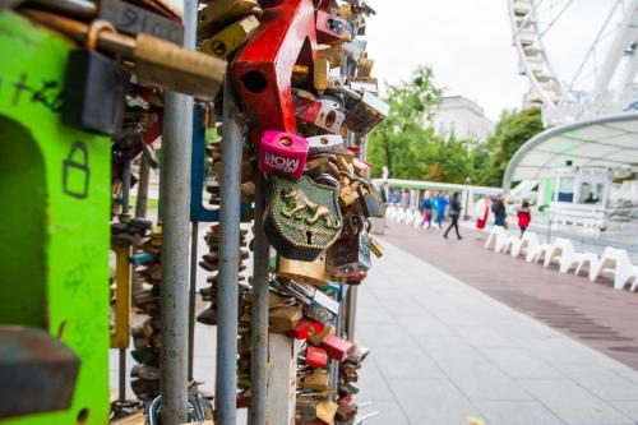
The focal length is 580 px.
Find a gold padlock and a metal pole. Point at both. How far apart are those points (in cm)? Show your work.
Gold padlock: pixel (230, 37), depth: about 46.0 cm
Metal pole: pixel (227, 262), depth: about 46.7 cm
Difference in the image plane: about 17.9 cm
Depth difference = 46.7 - 46.0 = 0.7 cm
Distance = sqrt(difference in the image plane^2 + depth difference^2) = sqrt(17.9^2 + 0.7^2) = 17.9 cm
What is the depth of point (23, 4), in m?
0.293
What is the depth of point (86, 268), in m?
0.320
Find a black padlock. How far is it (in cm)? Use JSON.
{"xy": [93, 92], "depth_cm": 29.8}
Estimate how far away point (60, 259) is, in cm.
30.7
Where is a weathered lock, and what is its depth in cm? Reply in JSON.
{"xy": [303, 218], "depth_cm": 45.5}
